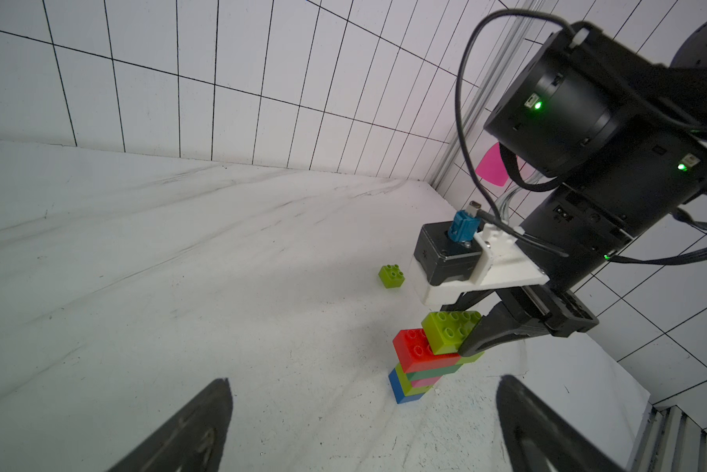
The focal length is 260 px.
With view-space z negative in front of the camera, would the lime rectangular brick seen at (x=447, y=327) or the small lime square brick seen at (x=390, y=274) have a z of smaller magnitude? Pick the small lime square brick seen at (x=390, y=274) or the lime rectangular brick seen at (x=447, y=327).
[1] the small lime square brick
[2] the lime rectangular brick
2
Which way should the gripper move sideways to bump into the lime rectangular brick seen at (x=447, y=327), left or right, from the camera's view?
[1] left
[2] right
2
